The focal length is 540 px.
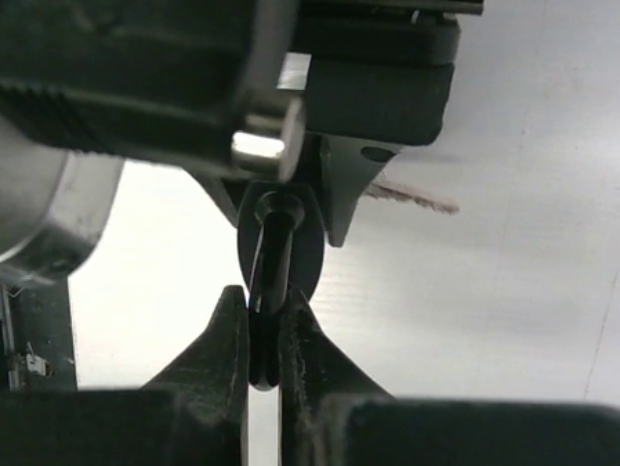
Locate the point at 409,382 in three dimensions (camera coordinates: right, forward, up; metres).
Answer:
(0.043, 0.241, -0.066)

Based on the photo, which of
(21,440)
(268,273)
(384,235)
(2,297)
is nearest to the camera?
(21,440)

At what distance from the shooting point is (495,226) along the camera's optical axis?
8.49 inches

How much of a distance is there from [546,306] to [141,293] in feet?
0.560

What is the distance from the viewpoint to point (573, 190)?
0.686 ft

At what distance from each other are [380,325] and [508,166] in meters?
0.082

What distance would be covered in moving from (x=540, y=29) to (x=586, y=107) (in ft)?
0.106

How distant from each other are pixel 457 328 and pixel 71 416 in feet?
0.704

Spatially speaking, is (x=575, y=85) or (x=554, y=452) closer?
(x=554, y=452)

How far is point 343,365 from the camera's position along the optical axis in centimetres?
9.1

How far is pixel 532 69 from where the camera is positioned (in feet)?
0.643

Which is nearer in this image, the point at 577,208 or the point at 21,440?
the point at 21,440

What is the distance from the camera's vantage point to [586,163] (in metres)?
0.205

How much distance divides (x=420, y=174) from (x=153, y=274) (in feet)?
0.392

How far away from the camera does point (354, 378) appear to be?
3.39 inches

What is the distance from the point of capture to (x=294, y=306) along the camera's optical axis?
0.405 feet

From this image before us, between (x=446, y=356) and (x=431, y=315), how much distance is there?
0.020 m

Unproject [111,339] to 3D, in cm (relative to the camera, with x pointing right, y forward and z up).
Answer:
(-9.3, 24.5, -4.9)

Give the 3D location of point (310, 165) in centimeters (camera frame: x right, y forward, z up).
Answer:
(0.0, 13.9, 1.7)

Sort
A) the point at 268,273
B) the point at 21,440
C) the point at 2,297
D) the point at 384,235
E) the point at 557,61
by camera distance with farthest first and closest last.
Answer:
the point at 2,297
the point at 384,235
the point at 557,61
the point at 268,273
the point at 21,440

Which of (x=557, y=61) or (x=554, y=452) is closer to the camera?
(x=554, y=452)

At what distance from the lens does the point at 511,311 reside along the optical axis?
22.7 centimetres

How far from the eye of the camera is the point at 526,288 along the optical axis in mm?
223
